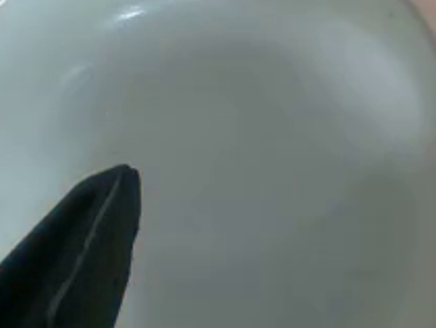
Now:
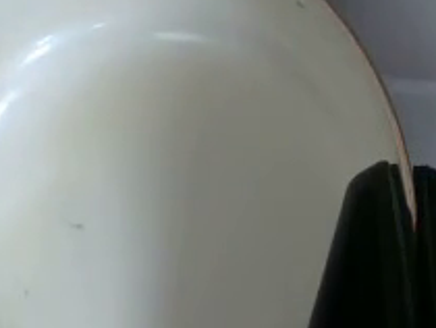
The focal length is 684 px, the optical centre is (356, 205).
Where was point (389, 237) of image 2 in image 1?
on the gripper
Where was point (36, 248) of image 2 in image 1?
out of view
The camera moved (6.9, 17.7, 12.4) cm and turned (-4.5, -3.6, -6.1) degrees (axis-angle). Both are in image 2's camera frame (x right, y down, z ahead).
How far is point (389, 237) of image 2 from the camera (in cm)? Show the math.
Same point in image 1: it moves with the camera, so can't triangulate
Estimated depth ≈ 10.3 cm
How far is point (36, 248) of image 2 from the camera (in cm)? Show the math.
Same point in image 1: out of view, so can't triangulate
Estimated depth ≈ 17.3 cm
